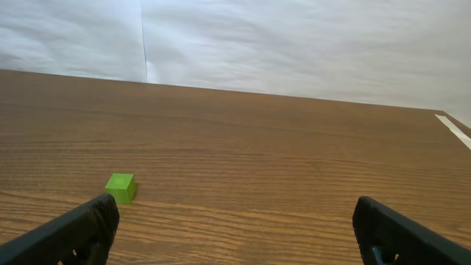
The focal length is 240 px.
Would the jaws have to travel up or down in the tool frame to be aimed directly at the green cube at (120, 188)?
down

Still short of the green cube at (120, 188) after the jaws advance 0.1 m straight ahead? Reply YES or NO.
YES

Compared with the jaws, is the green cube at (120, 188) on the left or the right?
left

